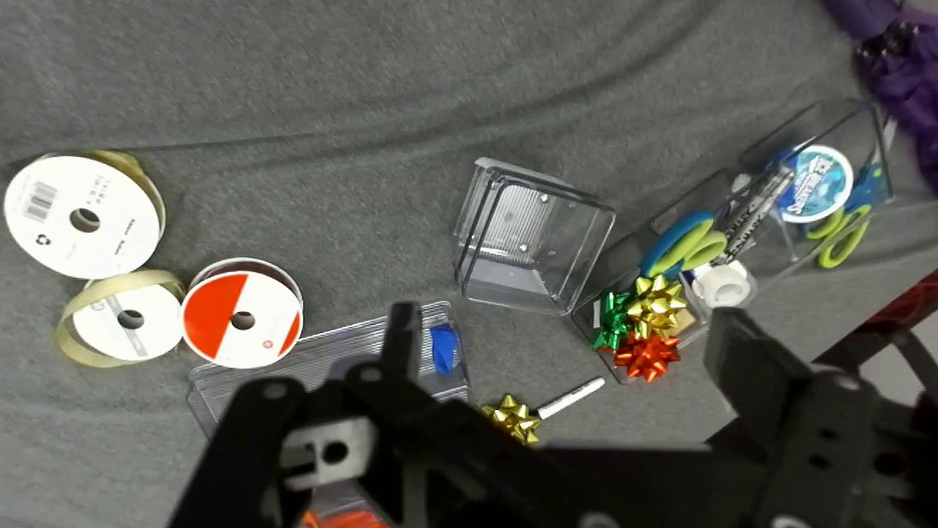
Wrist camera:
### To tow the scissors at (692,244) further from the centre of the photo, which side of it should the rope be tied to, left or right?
Right

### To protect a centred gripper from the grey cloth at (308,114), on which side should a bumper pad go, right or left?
Left

